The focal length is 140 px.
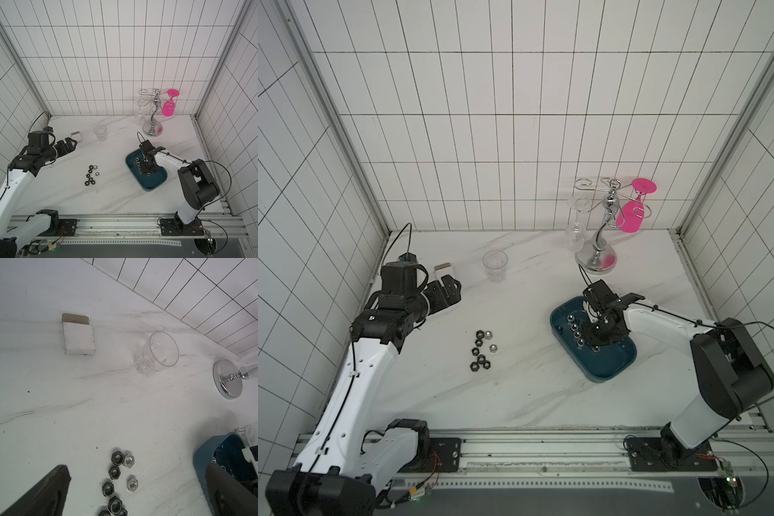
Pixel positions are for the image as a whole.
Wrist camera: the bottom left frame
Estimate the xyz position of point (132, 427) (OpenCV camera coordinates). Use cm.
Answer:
(0.9, 9.0, 34.2)

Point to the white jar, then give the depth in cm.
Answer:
(252, 434), 45.4 cm

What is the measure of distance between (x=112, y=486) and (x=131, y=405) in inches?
6.33

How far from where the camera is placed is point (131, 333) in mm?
408

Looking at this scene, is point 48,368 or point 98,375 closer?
point 48,368

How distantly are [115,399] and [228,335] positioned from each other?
53.4 cm

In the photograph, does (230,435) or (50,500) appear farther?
(230,435)

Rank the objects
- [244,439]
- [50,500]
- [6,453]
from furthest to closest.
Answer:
[244,439] > [6,453] > [50,500]

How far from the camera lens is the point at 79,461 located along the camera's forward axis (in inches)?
10.88

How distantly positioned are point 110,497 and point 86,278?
489 mm

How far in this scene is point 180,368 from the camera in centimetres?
46.2

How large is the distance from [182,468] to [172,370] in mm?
255

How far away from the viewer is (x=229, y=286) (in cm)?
41.9

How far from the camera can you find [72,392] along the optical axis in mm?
301

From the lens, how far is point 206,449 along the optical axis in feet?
1.233

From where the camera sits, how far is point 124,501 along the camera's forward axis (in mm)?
295

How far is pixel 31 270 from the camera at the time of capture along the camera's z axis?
324mm

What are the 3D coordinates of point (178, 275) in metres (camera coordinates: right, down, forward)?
(0.141, -0.300, 0.416)
